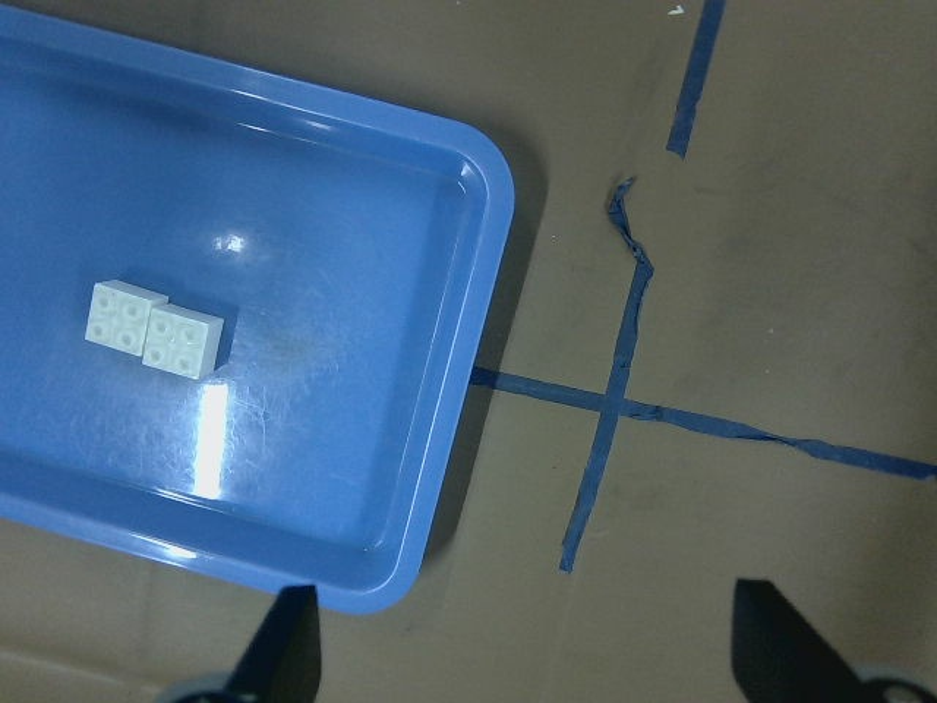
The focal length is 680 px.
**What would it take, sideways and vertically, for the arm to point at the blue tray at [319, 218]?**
0.093 meters to the left; 0.110 meters up

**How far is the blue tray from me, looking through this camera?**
approximately 0.360 meters

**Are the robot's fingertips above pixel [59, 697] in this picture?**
yes

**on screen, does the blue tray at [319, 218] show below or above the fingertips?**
above

